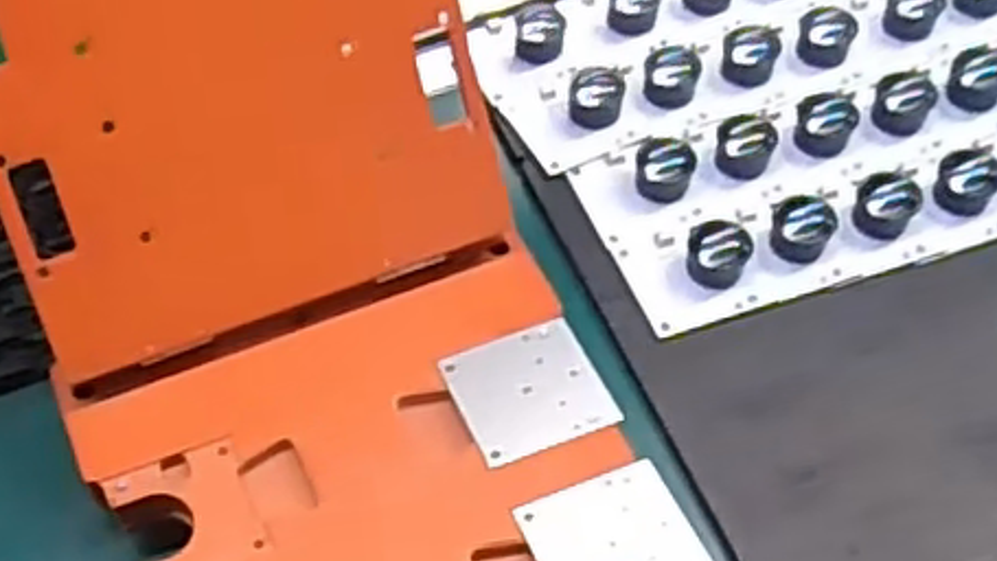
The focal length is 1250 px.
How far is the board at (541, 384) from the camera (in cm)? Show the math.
Endpoints: (458, 416), (594, 366)
True size ≈ 4.7 cm
Size in pixels = √((594 - 458)² + (416 - 366)²) = 145 px
Depth = focal length · true size / size in pixels = 1250 · 4.7 / 145 = 40.5 cm
